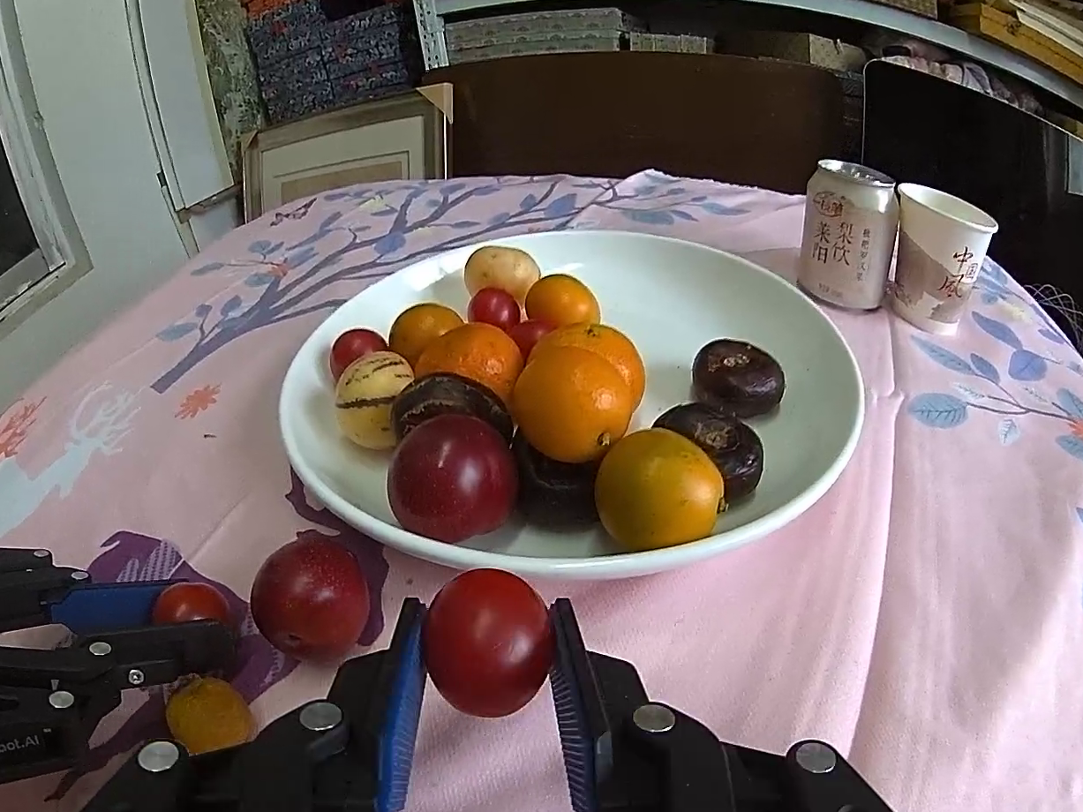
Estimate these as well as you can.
In this image, the depth of the small yellow fruit seen at (208, 715) is roughly 13.5 cm.
The true width of the orange seen at (571, 404) is 3.4 cm.
The 3D distance between the orange seen at (571, 404) and the paper cup seen at (928, 273) comes to 27.5 cm.
From the viewpoint of this photo, the paper cup seen at (928, 273) is 23.2 cm away.
The distance from the camera to the drink can seen at (850, 213) comes out to 24.2 cm.
